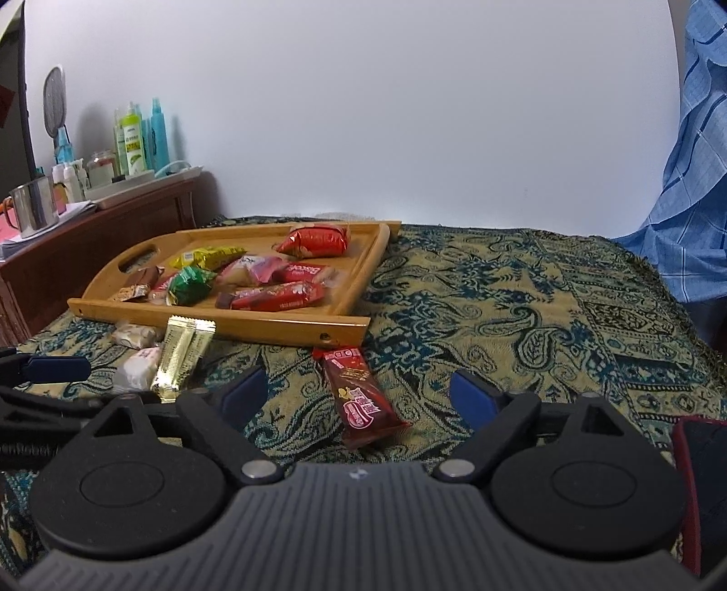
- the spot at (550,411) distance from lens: 0.077 metres
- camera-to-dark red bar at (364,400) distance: 0.180 metres
